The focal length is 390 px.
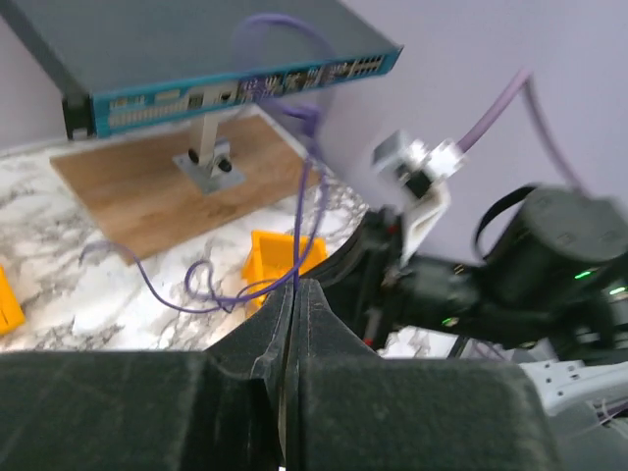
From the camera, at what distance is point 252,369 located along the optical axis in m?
0.063

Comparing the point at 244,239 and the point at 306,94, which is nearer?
the point at 244,239

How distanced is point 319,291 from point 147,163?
0.623 meters

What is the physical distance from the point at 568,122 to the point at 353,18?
37.6cm

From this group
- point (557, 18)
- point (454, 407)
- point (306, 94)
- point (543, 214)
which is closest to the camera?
point (454, 407)

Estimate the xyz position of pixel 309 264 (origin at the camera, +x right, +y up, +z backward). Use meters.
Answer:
(-0.012, -0.040, -0.630)

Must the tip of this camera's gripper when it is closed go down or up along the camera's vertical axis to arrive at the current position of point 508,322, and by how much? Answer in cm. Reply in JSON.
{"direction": "down", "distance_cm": 3.7}

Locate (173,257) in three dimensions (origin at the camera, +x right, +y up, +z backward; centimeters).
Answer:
(-21.7, -2.6, -58.1)

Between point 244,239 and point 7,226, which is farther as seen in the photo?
point 244,239

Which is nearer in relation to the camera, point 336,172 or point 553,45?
point 553,45

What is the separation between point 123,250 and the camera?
54.1 centimetres

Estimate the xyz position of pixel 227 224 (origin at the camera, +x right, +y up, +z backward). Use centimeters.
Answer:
(-15.4, 2.8, -66.3)

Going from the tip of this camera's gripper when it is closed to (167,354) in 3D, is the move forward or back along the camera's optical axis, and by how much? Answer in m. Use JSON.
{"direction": "back", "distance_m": 0.116}

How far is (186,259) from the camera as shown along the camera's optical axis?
0.589m

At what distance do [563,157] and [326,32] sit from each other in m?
0.434

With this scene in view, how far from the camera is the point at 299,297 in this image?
0.118 m

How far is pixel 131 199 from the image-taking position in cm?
59.8

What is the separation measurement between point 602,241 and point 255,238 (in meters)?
0.438

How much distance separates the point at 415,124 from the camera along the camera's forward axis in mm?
752

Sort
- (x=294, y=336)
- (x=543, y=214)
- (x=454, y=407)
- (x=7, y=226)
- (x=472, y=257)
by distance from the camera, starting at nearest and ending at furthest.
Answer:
(x=454, y=407)
(x=294, y=336)
(x=543, y=214)
(x=7, y=226)
(x=472, y=257)

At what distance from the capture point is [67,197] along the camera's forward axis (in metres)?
0.569

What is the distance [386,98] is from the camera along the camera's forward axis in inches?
30.09

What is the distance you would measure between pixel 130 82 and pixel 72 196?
1.105ft

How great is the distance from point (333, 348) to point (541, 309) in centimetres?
21.5

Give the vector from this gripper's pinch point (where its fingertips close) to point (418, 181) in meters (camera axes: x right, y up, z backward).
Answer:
(0.067, 0.054, -0.081)

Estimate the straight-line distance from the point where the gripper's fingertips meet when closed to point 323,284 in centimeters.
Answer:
13.6

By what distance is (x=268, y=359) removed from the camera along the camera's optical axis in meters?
0.072
